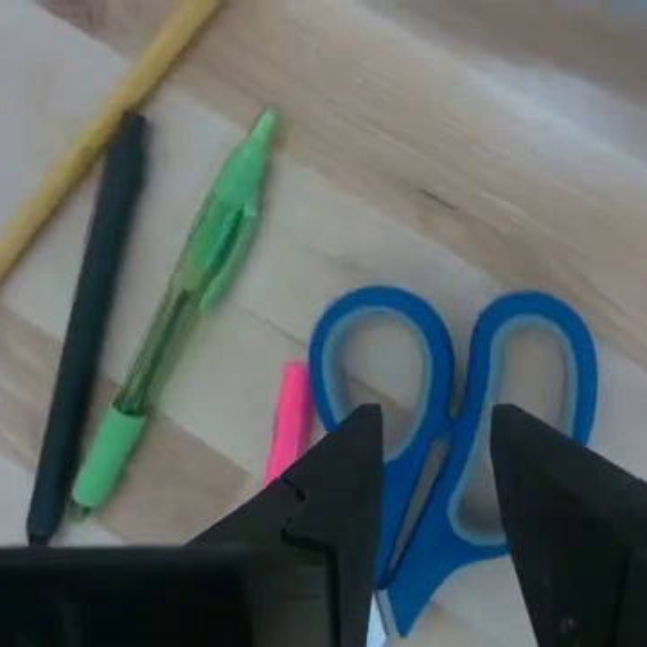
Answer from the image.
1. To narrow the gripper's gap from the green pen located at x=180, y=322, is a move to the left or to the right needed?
Left
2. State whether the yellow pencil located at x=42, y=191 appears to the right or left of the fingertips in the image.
Left
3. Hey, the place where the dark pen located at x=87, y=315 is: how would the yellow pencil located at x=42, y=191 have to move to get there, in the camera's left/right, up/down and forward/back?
0.016 metres right, 0.039 metres down, 0.004 metres back
